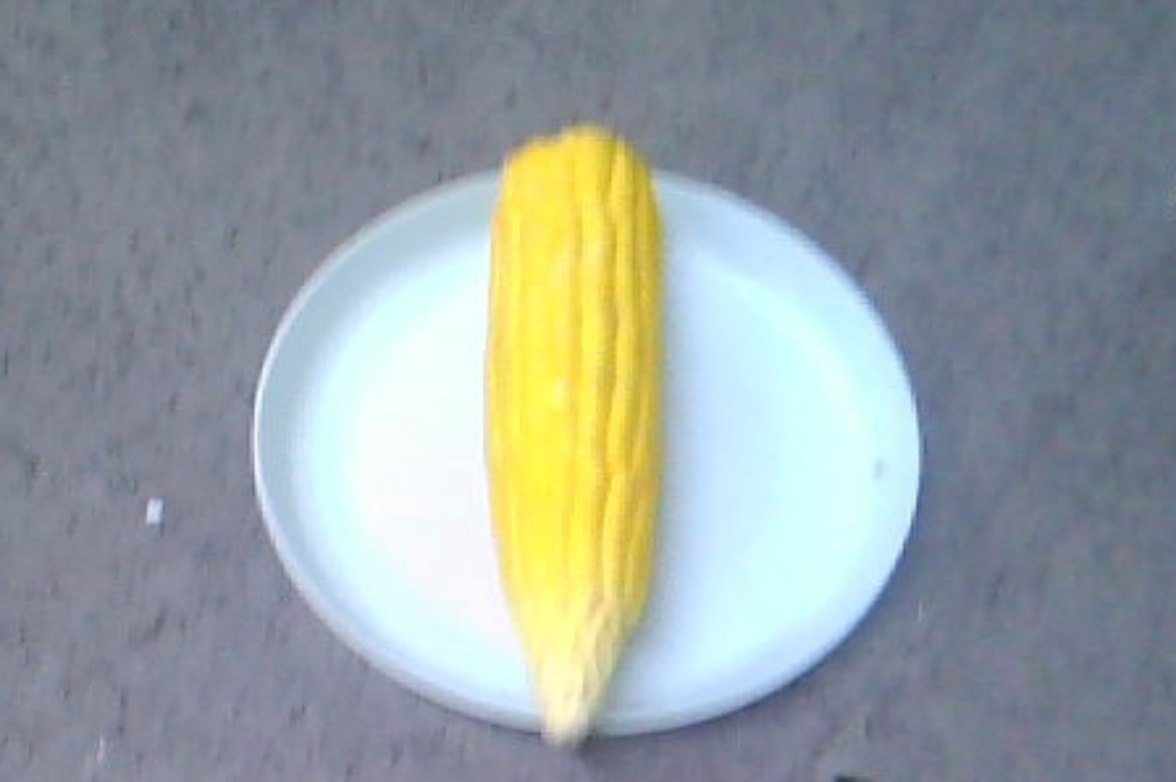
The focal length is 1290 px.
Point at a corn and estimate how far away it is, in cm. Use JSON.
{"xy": [570, 429], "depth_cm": 32.8}
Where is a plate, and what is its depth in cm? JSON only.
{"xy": [788, 397], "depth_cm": 38.3}
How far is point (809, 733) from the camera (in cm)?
34.8
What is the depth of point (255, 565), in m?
0.367
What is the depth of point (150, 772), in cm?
34.4
